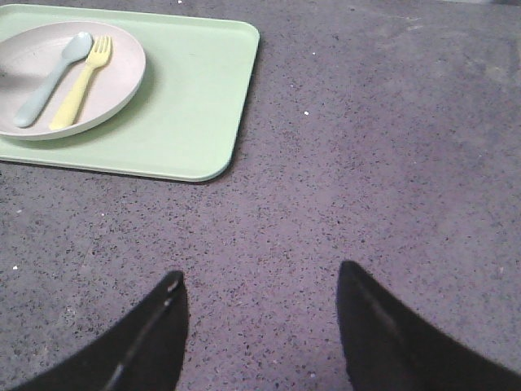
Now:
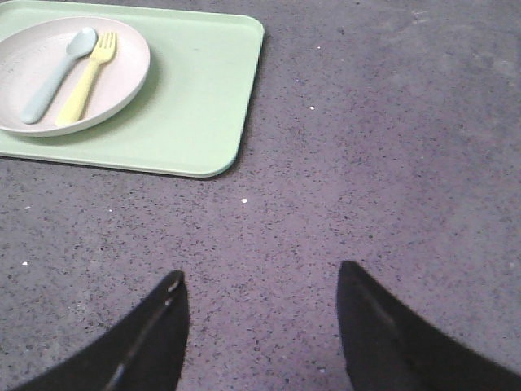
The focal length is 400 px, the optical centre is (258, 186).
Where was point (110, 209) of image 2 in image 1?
[102, 213]
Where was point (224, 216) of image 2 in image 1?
[217, 220]
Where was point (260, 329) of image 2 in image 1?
[251, 334]
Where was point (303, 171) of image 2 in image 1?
[296, 176]
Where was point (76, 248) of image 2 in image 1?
[67, 252]
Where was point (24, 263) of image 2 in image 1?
[14, 267]
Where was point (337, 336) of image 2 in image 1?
[328, 340]
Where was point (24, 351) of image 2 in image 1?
[11, 356]
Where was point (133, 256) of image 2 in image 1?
[125, 260]
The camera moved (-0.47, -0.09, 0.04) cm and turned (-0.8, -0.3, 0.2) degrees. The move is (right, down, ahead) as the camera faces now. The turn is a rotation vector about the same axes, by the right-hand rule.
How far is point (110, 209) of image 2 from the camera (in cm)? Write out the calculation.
In image 1: (102, 213)
Lens distortion: small
Without the rotation = (102, 213) rotated by (0.8, 0.3, -0.2) degrees = (105, 208)
Parallax in x = 105 - 110 = -5 px, too small to triangulate
Depth by eye ≈ 37.3 cm
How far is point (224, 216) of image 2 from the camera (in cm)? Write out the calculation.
In image 1: (217, 220)
Lens distortion: small
Without the rotation = (217, 220) rotated by (0.8, 0.3, -0.2) degrees = (219, 215)
Parallax in x = 219 - 224 = -5 px, too small to triangulate
Depth by eye ≈ 36.6 cm
